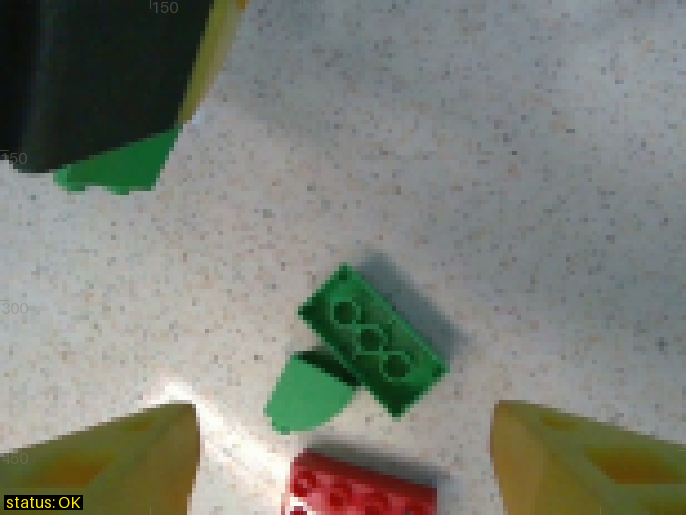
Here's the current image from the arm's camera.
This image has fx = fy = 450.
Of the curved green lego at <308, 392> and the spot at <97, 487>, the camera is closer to the spot at <97, 487>.
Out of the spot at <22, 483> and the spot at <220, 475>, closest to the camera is the spot at <22, 483>.
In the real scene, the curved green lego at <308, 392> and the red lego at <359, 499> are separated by fifty-one millimetres, point to point.
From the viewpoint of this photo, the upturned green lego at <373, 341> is two hundred two millimetres away.
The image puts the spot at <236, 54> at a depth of two hundred fifty-five millimetres.
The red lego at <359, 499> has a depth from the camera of one hundred ninety-one millimetres.
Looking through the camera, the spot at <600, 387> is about one hundred ninety-three millimetres away.
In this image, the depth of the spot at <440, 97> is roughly two hundred twenty-five millimetres.
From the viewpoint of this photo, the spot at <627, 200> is two hundred millimetres away.
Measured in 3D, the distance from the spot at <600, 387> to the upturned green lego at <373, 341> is ninety-nine millimetres.
